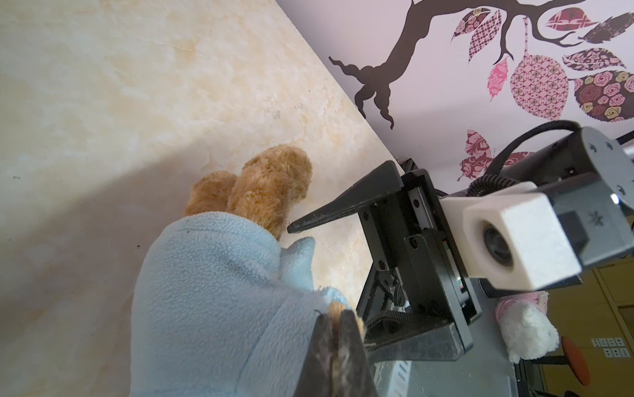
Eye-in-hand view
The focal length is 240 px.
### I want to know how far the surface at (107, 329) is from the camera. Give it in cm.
21.0 cm

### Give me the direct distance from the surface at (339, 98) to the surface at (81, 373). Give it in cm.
57.3 cm

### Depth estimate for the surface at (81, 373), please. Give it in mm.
195 mm

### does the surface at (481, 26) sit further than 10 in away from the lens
Yes

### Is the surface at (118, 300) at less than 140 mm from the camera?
No

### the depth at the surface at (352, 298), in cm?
37.5 cm

